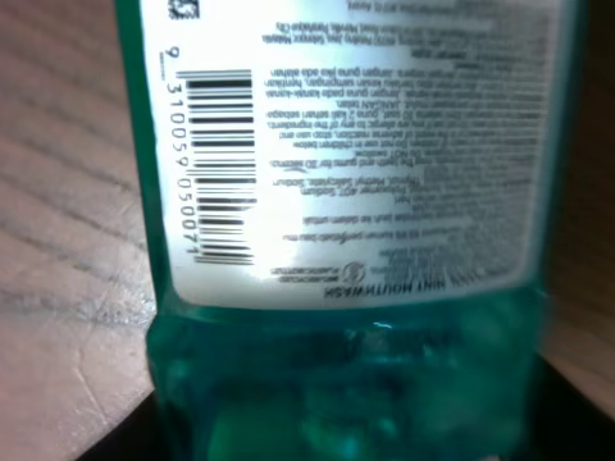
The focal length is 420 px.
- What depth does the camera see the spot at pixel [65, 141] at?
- 9.2 cm.
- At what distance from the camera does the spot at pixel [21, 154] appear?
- 9.3 cm.
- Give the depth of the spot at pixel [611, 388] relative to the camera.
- 10.1 cm.
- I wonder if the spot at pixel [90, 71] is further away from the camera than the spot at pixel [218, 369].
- Yes.
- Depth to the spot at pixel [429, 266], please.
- 6.1 cm.
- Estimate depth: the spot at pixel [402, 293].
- 6.1 cm.
